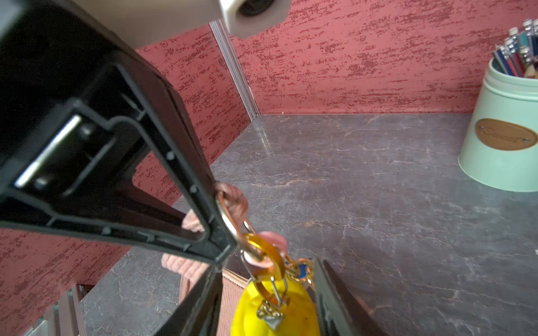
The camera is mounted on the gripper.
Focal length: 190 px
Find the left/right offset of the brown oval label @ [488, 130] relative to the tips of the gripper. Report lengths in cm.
30.0 centimetres to the right.
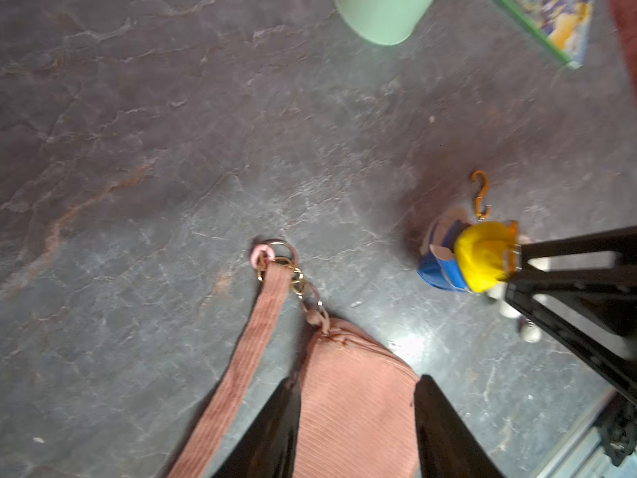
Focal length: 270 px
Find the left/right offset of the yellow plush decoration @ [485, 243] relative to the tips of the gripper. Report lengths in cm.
10.2 centimetres to the right.
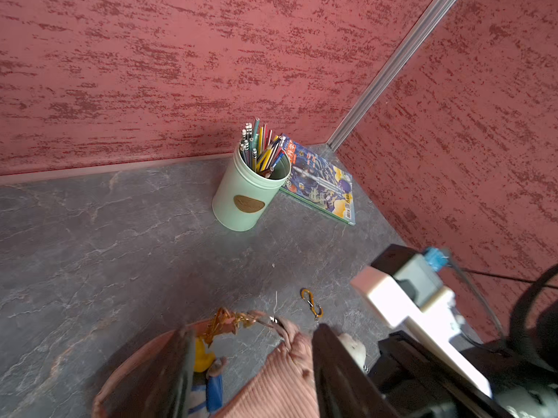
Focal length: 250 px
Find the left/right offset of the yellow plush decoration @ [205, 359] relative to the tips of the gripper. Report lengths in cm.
6.2 centimetres to the left.
